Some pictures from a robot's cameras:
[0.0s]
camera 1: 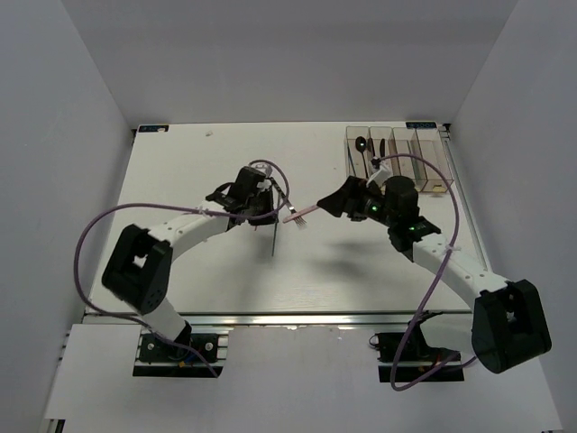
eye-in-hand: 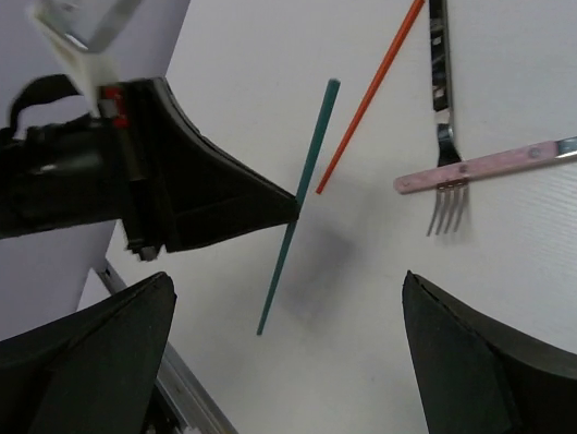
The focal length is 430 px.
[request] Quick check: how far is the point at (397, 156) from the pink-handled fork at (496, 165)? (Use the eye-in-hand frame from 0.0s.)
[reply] 8.6 cm
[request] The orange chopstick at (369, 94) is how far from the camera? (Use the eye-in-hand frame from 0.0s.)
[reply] 37.8 cm
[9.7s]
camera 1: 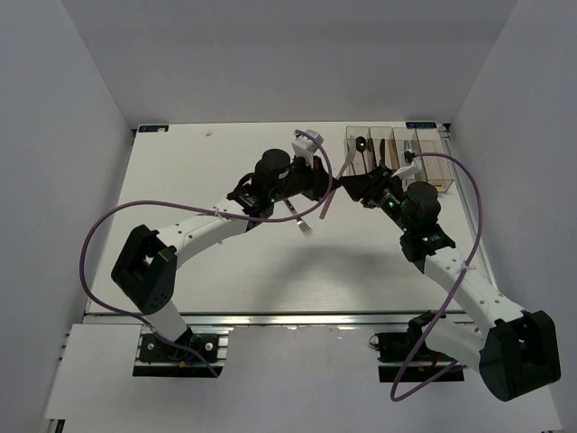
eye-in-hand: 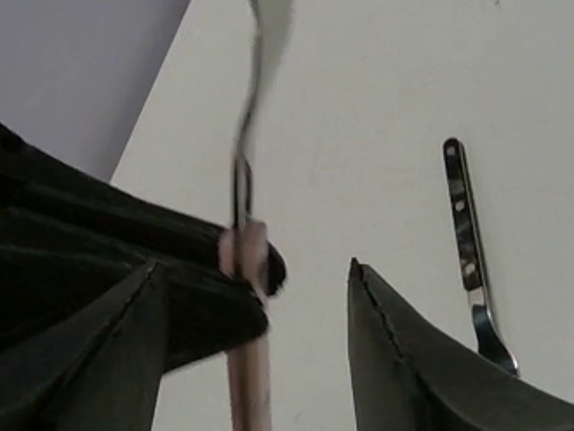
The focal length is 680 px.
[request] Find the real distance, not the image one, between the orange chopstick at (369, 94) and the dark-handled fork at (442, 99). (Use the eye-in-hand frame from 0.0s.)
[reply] 8.0 cm
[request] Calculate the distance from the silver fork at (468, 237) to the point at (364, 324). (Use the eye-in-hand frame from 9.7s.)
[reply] 31.2 cm
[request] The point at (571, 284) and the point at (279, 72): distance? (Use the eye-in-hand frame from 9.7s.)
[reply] 39.0 cm
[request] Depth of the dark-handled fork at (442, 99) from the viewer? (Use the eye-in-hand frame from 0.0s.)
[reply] 31.3 cm
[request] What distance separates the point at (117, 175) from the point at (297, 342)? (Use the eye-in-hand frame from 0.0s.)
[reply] 22.1 cm
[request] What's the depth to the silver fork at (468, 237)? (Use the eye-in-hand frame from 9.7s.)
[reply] 41.9 cm
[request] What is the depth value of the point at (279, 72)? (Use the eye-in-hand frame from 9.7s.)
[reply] 67.4 cm
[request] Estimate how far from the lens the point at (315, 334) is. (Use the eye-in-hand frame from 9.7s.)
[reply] 49.0 cm
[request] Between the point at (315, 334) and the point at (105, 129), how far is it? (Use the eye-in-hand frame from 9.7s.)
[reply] 51.6 cm
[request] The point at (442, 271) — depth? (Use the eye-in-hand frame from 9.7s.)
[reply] 43.3 cm
